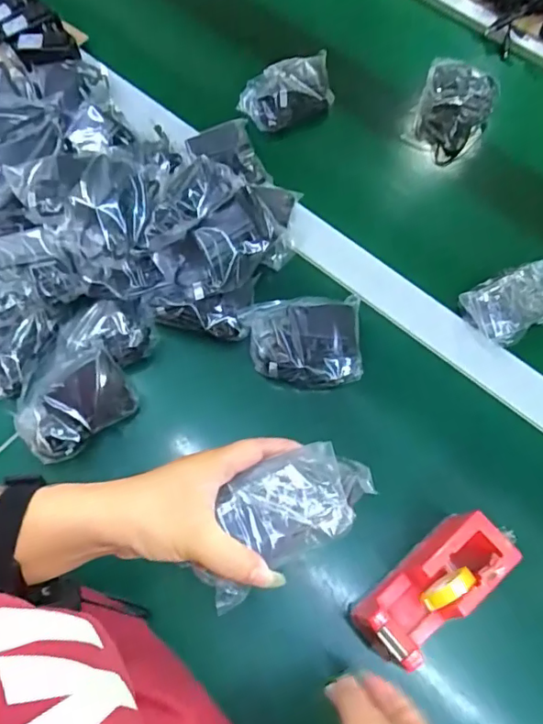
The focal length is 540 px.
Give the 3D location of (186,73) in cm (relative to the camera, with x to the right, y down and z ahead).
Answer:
(-23.8, -80.9, 152.6)

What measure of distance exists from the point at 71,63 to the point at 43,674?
70.1 cm

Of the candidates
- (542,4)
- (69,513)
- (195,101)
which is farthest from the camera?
(195,101)

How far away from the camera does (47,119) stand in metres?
0.61

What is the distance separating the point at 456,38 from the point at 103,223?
567 millimetres

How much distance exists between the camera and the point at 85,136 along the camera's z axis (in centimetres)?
62.1

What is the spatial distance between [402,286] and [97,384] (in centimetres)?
33.9

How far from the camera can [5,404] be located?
60.4 centimetres

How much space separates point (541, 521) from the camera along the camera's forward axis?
54.4 centimetres

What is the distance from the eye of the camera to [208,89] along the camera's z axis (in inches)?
61.67

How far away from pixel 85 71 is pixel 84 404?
435 millimetres

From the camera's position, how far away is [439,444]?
1.939ft

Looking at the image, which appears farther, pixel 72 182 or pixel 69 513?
pixel 72 182

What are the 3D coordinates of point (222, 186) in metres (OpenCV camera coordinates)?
(-0.049, -0.175, 0.543)

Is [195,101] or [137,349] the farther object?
[195,101]

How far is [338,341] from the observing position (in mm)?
542

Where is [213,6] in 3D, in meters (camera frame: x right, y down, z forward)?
(-0.138, -0.845, 1.293)

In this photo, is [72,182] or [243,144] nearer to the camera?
[72,182]

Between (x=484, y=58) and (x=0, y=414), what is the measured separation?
76.8 cm

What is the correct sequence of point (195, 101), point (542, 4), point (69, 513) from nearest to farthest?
point (69, 513), point (542, 4), point (195, 101)

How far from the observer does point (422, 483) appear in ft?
1.96

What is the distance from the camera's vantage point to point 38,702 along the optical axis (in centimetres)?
18.6

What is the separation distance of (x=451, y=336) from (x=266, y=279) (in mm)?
210
